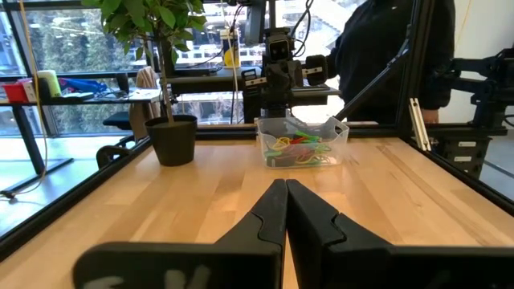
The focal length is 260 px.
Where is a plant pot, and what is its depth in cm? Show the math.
Location: (172, 137)
Opposite edges: (152, 143), (195, 138)
Span in pixels = √((195 − 152)² + (143 − 138)²) = 43 px
Real span ≈ 9.4 cm
Distance = focal length × real span / span in pixels = 260 × 9.4 / 43 = 56.8 cm
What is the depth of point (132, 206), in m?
0.449
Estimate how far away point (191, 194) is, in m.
0.485
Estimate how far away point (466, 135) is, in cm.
73.0
